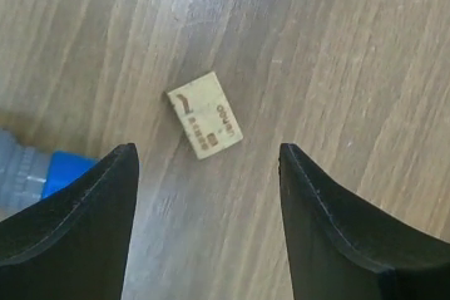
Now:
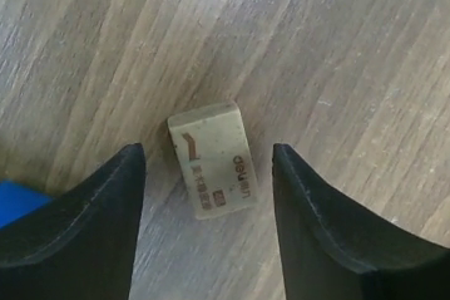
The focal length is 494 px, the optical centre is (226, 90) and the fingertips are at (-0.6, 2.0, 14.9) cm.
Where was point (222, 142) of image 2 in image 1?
[206, 96]
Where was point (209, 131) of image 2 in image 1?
[196, 89]
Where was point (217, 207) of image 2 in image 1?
[212, 147]
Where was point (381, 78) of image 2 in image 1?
[314, 36]
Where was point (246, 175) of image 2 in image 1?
[228, 118]
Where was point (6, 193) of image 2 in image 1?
[60, 160]
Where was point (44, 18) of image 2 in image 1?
[67, 31]
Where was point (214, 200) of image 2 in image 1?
[209, 141]
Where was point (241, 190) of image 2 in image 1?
[227, 130]
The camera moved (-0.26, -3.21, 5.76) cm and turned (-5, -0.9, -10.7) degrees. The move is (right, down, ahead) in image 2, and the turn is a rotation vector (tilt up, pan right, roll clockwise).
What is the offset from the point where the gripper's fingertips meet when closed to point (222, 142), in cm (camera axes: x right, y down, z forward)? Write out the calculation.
In image 1: (206, 96)
Lens distortion: small
Without the rotation = (206, 96) rotated by (5, 0.9, 10.7) degrees = (217, 50)
Shift in y = 50 − 142 = -92 px
Pixels from centre = 50 − 90 = -40 px
Depth = (focal length × move down − pixels from centre × move ahead) / shift = (494 × (-3.21) − (-40) × 5.76) / (-92) = (-1585.74 − (-230.4)) / (-92) = -1355.34 / (-92) = 14.7 cm
Right of the camera = (x − centre x) × depth / focal length = (222 − 226) × 14.7 / 494 = -0.1 cm
Down from the camera = (y − centre y) × depth / focal length = (142 − 90) × 14.7 / 494 = 1.5 cm
Offset = (right, down, depth) − fingertips = (-0.1, 1.5, 14.7) − (-0.6, 2.0, 14.9) = (0.5, -0.5, -0.2) cm
Between the fingers? yes
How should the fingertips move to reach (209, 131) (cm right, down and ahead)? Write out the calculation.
In image 1: (196, 89)
Lens distortion: small
Without the rotation = (196, 89) rotated by (5, 0.9, 10.7) degrees = (208, 41)
Shift in y = 41 − 131 = -90 px
Pixels from centre = 41 − 90 = -49 px
Depth = (focal length × move down − pixels from centre × move ahead) / shift = (494 × (-3.21) − (-49) × 5.76) / (-90) = (-1585.74 − (-282.24)) / (-90) = -1303.5 / (-90) = 14.5 cm
Right of the camera = (x − centre x) × depth / focal length = (209 − 226) × 14.5 / 494 = -0.5 cm
Down from the camera = (y − centre y) × depth / focal length = (131 − 90) × 14.5 / 494 = 1.2 cm
Offset = (right, down, depth) − fingertips = (-0.5, 1.2, 14.5) − (-0.6, 2.0, 14.9) = (0.1, -0.8, -0.4) cm
Between the fingers? yes
